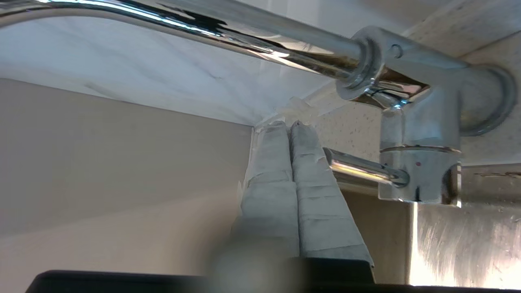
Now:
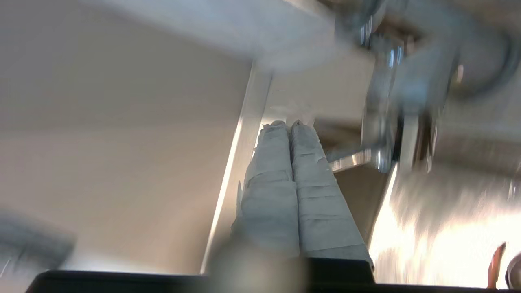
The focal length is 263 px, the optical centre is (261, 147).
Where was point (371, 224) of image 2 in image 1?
[405, 278]
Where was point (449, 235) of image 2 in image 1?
[497, 280]
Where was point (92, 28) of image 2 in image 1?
[99, 119]
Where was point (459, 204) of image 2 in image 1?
[495, 242]
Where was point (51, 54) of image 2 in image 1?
[61, 148]
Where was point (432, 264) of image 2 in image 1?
out of view
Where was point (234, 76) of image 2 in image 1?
[236, 144]
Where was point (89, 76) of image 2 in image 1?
[97, 163]
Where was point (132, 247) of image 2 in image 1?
out of view
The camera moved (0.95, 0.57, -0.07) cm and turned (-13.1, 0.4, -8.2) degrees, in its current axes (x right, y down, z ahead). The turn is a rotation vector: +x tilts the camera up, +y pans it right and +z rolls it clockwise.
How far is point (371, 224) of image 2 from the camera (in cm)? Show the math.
Match in image 1: (405, 278)
Lens distortion: small
Corrected for the turn = (405, 278) rotated by (13.1, -0.4, 8.2) degrees = (376, 226)
Disparity in x = 376 − 371 = 5 px, too small to triangulate
Estimated depth ≈ 48.3 cm
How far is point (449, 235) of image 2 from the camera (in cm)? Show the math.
Match in image 1: (497, 280)
Lens distortion: small
Corrected for the turn = (497, 280) rotated by (13.1, -0.4, 8.2) degrees = (457, 239)
Disparity in x = 457 − 449 = 8 px, too small to triangulate
Estimated depth ≈ 36.3 cm
